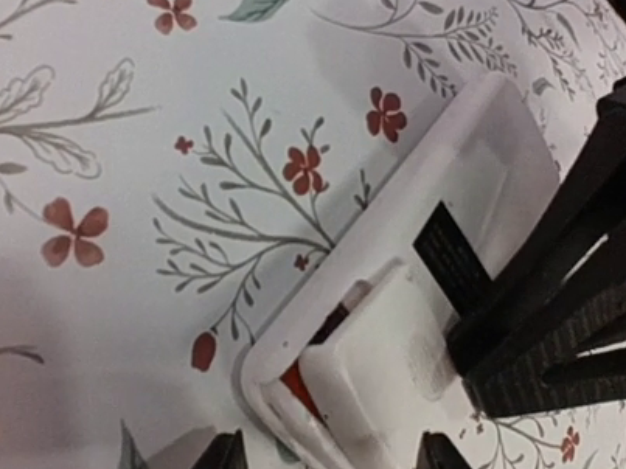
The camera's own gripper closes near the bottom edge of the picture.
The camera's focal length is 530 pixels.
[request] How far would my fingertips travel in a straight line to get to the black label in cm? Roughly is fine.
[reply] 6 centimeters
